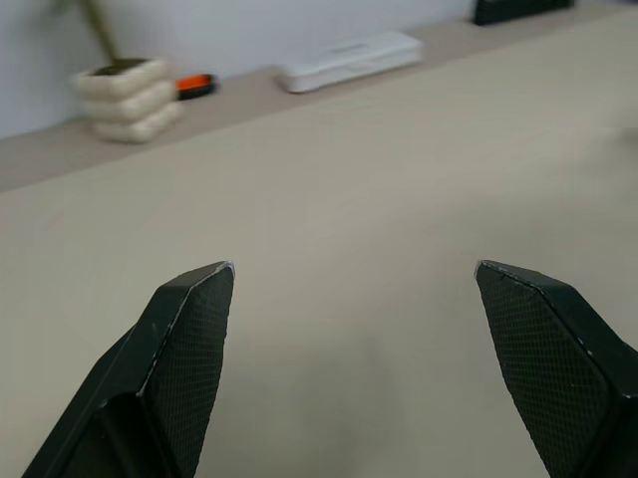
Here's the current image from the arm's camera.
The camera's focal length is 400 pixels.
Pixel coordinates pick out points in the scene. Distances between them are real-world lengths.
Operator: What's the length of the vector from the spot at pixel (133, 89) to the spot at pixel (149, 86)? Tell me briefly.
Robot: roughly 22mm
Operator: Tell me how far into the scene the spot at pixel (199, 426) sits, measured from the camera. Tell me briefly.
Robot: 74mm, roughly.
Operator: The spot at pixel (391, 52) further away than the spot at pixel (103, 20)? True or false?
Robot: true
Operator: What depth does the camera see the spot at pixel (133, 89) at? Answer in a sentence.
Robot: It's 443mm away.
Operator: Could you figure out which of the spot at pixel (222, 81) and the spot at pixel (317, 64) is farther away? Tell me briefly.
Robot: Looks like the spot at pixel (222, 81).
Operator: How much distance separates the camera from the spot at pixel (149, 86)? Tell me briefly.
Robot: Estimated at 460mm.
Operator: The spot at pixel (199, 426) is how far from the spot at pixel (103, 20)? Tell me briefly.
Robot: Just about 502mm.
